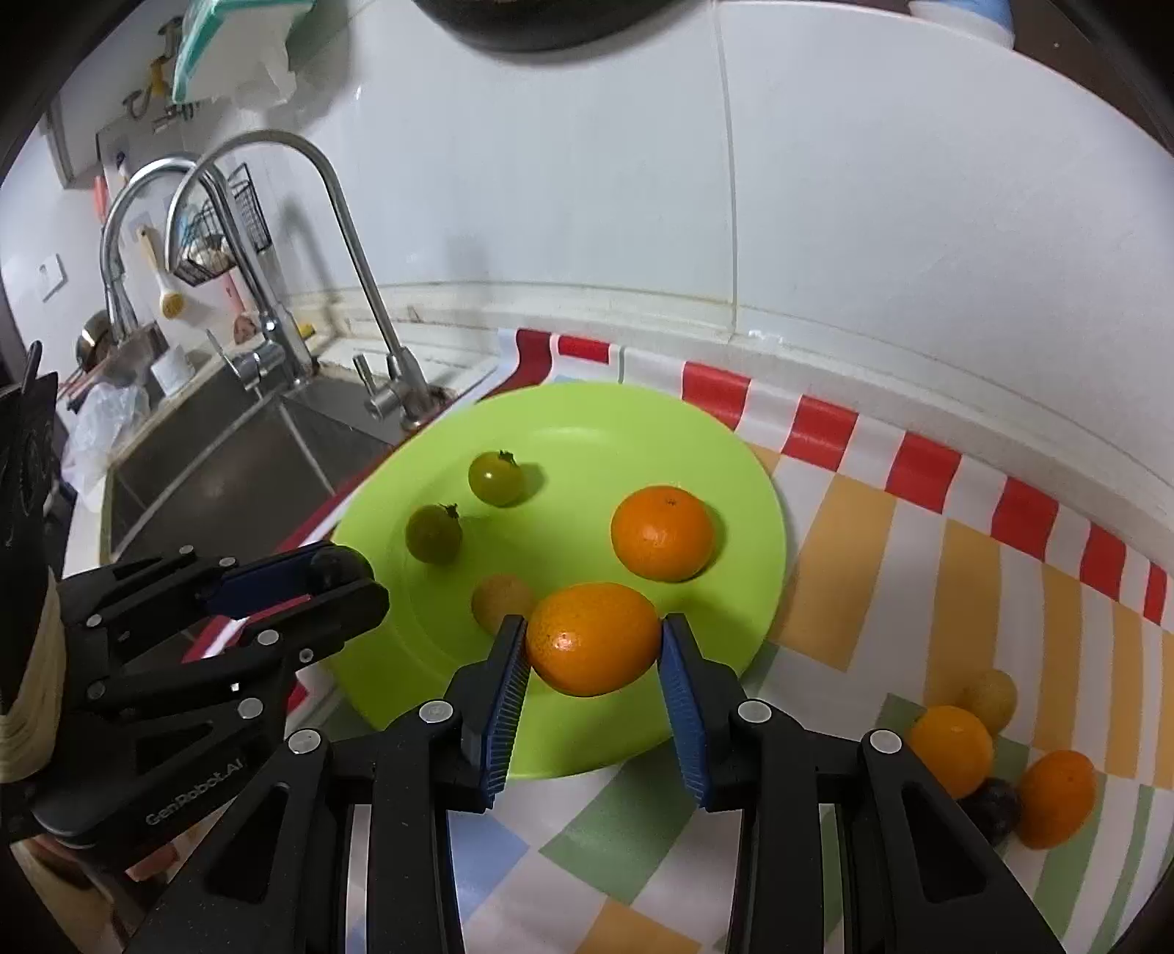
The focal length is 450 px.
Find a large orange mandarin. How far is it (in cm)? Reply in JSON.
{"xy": [593, 637], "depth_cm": 10.2}
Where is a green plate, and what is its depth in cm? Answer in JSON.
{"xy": [588, 445], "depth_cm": 24.7}
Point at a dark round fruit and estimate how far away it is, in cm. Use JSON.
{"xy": [434, 534], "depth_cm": 19.6}
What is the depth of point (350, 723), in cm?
15.9
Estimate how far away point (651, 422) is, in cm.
23.9
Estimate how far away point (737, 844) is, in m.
0.114
